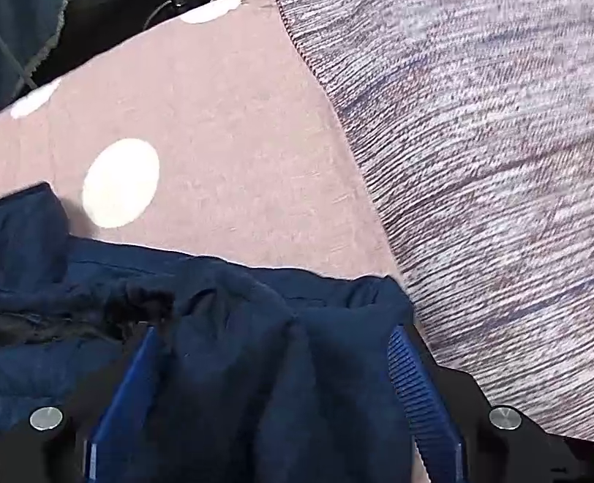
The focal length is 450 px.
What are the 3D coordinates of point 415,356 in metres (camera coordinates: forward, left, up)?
(0.101, -0.028, -0.027)

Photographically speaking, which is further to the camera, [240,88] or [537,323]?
[240,88]

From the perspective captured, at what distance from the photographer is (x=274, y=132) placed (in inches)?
11.02

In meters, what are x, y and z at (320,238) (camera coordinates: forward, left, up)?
(0.253, -0.013, 0.001)

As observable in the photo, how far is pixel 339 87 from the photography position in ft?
0.906

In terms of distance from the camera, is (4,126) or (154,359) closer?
(154,359)

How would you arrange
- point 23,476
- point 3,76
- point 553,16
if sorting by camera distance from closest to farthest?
point 23,476
point 553,16
point 3,76

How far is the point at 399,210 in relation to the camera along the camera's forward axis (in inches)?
9.42

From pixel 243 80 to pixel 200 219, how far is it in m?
0.105

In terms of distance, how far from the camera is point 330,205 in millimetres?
258

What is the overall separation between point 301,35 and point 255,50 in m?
0.035

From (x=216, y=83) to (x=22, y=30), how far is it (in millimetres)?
719

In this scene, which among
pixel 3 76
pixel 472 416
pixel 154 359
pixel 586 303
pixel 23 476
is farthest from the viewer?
pixel 3 76

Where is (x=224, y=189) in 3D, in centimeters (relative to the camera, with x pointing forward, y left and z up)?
(27.7, 4.5, 3.3)

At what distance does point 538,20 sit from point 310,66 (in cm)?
16.1

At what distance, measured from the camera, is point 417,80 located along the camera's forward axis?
24.0 centimetres

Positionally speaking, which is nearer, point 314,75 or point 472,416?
point 472,416

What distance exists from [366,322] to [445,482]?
125 mm

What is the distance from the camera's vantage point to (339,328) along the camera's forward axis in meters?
0.195

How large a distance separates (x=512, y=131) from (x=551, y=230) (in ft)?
0.191

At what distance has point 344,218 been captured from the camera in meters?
0.253

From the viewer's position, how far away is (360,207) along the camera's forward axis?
253 millimetres

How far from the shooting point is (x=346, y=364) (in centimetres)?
18.7
